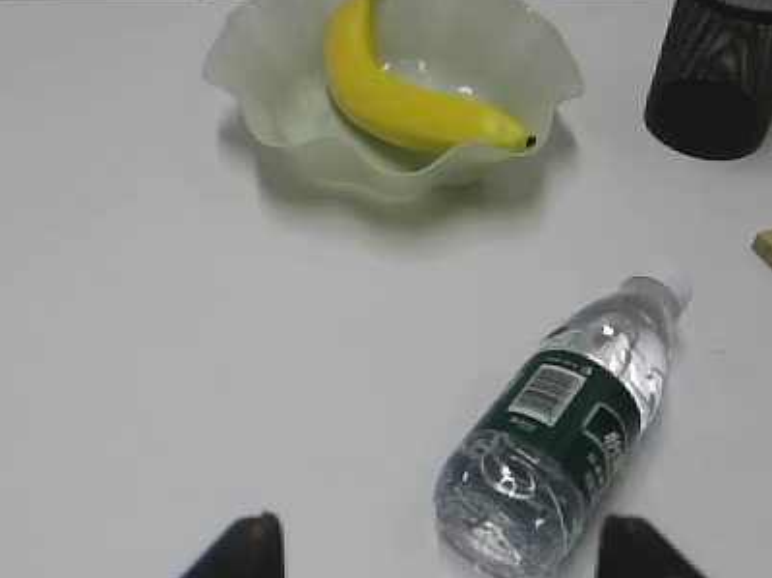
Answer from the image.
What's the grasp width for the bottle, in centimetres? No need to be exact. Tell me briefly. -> It measures about 5 cm.
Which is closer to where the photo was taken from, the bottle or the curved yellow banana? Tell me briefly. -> Going with the bottle.
